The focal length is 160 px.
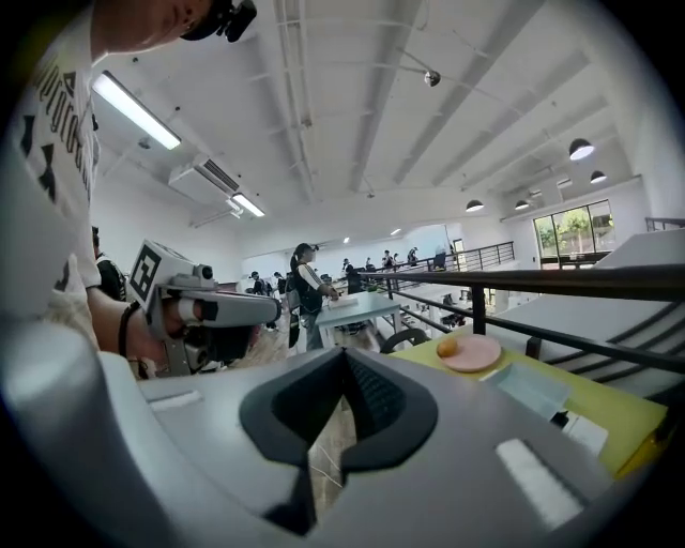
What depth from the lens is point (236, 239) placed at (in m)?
4.564

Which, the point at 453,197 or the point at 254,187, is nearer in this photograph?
the point at 254,187

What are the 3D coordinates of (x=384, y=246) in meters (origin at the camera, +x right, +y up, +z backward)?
(1.393, 0.644, -5.598)

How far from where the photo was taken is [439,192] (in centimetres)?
492.9

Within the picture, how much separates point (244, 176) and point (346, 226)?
300.4 cm

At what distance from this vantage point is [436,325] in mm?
1128

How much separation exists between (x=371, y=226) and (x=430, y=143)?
108.14 inches

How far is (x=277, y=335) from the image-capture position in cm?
337.3

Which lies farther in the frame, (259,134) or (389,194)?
(389,194)

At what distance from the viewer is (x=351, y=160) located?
133.60 inches

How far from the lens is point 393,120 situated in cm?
242.0

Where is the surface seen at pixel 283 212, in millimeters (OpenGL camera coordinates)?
(-1899, 1600, -4616)

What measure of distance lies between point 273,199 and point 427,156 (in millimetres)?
4340

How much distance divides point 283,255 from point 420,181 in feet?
16.824

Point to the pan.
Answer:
(532, 389)

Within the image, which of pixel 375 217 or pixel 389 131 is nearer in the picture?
pixel 389 131

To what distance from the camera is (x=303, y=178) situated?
3.360m

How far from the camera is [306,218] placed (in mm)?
4687
